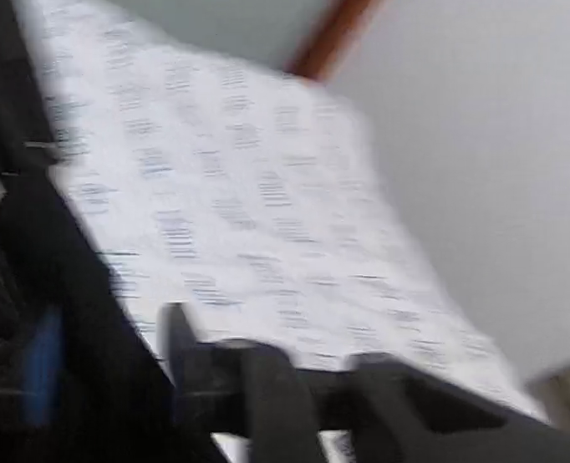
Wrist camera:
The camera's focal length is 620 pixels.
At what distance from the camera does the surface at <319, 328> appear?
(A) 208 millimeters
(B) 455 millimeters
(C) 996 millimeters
(B) 455 millimeters
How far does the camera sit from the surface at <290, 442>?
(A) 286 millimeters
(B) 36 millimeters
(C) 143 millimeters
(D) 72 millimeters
(D) 72 millimeters
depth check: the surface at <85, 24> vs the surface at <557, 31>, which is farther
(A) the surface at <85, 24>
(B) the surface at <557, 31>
(B) the surface at <557, 31>
